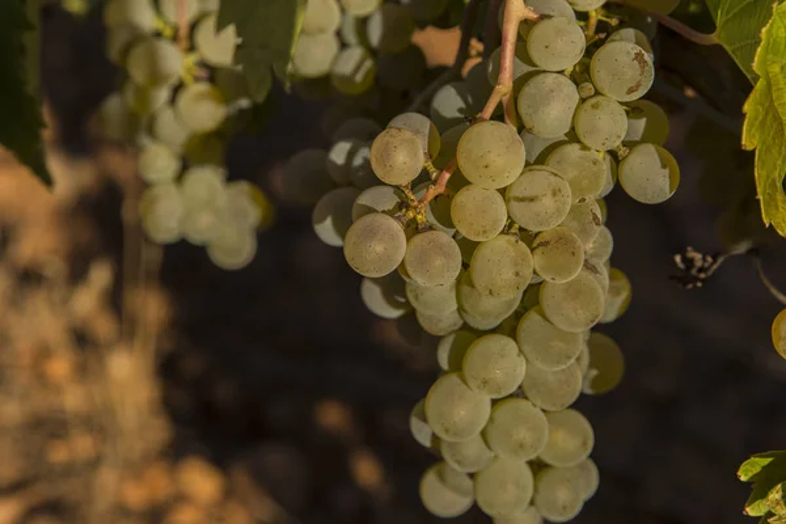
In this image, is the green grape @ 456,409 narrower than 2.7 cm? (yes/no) Yes.
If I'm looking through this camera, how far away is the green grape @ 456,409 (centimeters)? 30.9 cm.
